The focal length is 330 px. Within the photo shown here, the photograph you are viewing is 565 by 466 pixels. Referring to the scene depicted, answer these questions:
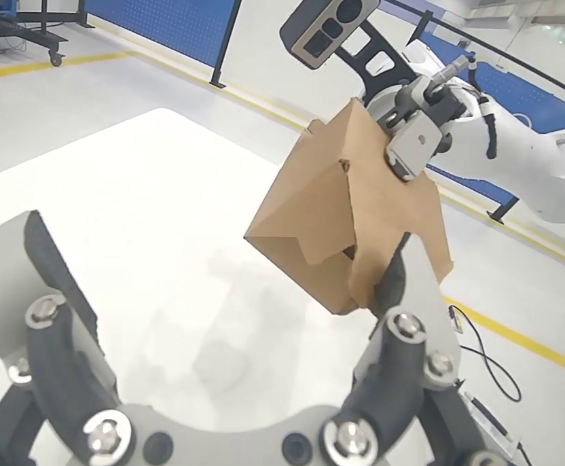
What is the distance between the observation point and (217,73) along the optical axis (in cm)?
295.3

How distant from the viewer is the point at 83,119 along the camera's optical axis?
5.418ft

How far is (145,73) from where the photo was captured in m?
2.555

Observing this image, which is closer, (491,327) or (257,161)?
(257,161)

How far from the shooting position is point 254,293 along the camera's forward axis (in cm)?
42.1

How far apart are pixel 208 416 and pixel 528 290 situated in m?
2.678

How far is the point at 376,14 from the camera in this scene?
249.6cm

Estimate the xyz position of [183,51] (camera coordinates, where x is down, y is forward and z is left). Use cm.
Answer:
(-174.1, 292.7, 94.0)

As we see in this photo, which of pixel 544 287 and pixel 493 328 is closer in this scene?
pixel 493 328

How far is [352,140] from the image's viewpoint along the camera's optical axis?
166mm

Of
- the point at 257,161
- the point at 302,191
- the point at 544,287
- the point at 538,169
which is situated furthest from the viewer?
the point at 544,287

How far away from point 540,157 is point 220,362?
0.439 meters

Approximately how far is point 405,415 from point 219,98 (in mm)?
3048

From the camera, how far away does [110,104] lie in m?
1.894

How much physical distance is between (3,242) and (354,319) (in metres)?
0.454

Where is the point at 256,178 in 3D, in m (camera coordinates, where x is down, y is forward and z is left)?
(-0.107, 0.645, 0.052)

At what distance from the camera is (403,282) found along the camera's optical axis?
0.107 meters

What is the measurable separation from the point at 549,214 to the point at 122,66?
9.613ft

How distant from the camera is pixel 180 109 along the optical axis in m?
2.271

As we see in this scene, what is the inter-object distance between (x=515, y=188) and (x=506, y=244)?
287.3 centimetres

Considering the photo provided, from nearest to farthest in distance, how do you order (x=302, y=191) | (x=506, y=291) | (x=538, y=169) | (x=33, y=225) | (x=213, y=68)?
(x=33, y=225) < (x=302, y=191) < (x=538, y=169) < (x=506, y=291) < (x=213, y=68)

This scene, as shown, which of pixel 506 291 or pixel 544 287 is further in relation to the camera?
pixel 544 287

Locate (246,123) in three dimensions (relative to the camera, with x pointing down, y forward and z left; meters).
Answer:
(-0.876, 2.570, 0.288)
